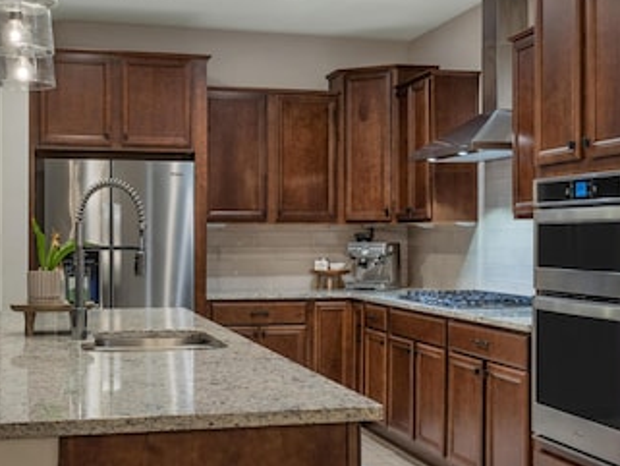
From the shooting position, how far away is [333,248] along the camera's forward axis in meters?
7.11

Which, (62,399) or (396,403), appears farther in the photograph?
(396,403)

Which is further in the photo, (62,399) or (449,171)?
(449,171)

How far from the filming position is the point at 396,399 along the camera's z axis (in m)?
5.55

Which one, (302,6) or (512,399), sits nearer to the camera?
(512,399)

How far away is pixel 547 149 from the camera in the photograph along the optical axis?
3.79 m

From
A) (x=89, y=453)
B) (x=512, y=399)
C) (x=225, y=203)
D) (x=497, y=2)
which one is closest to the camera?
(x=89, y=453)

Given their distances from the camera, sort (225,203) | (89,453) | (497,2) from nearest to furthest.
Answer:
(89,453) → (497,2) → (225,203)

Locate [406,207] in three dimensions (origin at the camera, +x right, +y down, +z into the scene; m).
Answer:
(0.65, -0.17, 6.35)

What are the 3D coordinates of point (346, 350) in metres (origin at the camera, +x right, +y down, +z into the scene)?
(0.24, 0.78, 6.24)

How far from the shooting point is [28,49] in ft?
11.5

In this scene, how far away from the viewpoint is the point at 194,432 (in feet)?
6.12

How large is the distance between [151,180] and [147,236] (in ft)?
1.19

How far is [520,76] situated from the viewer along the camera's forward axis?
4.24m

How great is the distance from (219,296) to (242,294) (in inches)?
6.0

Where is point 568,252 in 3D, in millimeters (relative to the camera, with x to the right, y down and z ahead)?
(990, 74, 3610)

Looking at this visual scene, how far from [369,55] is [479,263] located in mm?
2044

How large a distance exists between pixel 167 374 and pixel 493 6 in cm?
371

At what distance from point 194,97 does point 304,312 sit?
5.22 feet

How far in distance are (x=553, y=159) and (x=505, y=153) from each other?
1411 mm

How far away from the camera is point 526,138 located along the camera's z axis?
4.13 meters

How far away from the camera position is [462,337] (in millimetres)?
4644

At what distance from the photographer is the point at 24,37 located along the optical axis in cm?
347
